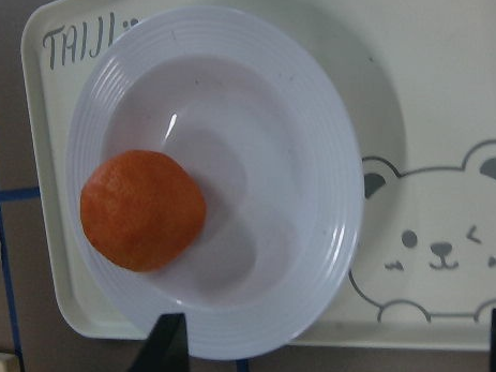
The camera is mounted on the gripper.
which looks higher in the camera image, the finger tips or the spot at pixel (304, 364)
The finger tips.

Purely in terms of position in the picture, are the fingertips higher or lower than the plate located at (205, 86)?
Lower.

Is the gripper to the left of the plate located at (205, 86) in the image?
No.

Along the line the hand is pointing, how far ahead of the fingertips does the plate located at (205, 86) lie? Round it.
Roughly 19 cm.

